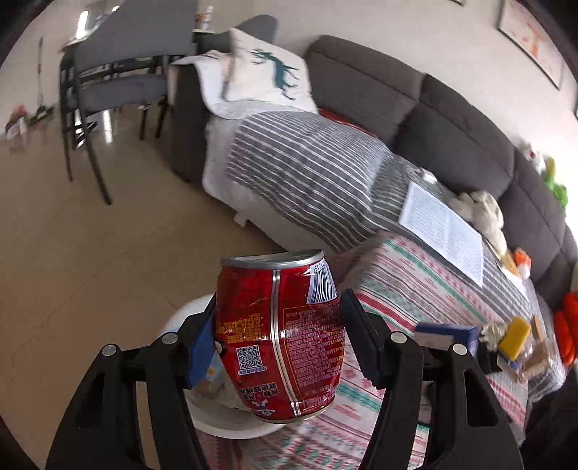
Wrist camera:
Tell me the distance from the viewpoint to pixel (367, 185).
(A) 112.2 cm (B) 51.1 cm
B

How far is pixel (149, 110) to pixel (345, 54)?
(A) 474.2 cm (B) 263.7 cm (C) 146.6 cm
C

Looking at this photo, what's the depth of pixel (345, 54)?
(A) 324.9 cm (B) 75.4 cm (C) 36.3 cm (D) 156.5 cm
B

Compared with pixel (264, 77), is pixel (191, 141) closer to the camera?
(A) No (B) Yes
A

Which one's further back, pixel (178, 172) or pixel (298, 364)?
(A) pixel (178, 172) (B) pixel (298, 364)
A

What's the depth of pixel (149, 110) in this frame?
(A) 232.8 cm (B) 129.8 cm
B

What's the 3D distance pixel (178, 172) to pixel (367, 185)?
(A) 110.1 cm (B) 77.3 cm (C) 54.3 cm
B

